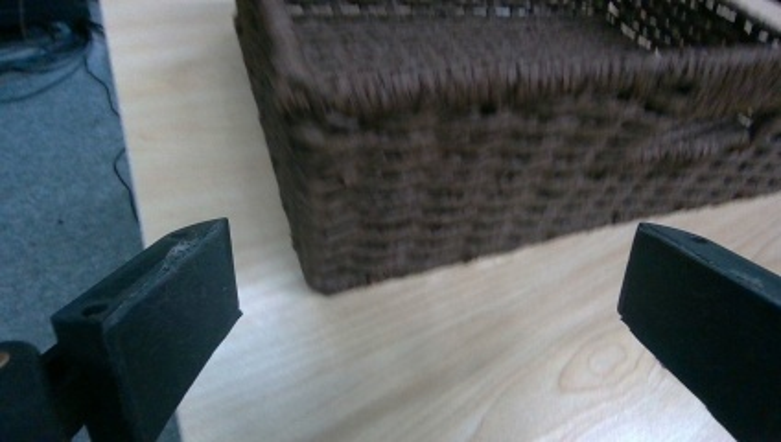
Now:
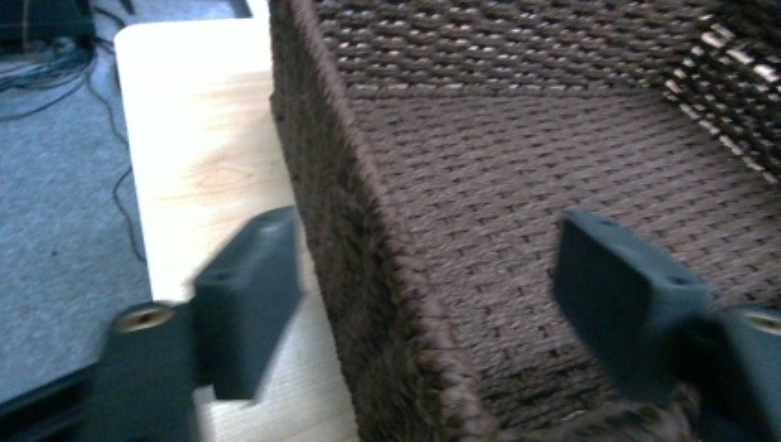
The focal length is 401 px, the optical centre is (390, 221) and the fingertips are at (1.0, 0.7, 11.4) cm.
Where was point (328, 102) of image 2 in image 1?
out of view
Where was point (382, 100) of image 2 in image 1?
[336, 21]
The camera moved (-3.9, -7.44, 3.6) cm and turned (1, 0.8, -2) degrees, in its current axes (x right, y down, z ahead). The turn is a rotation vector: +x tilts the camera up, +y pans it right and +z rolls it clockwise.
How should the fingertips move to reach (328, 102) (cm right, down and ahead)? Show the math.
Match in image 1: out of view, so can't triangulate
Depth ≈ 14.0 cm
Right of the camera = (x - centre x) · depth / focal length = (328 - 390) · 14.0 / 401 = -2.2 cm
Down from the camera = (y - centre y) · depth / focal length = (102 - 221) · 14.0 / 401 = -4.2 cm
Offset = (right, down, depth) - fingertips = (-2.2, -4.2, 14.0) - (1.0, 0.7, 11.4) = (-3.2, -4.9, 2.6) cm
Between the fingers? no
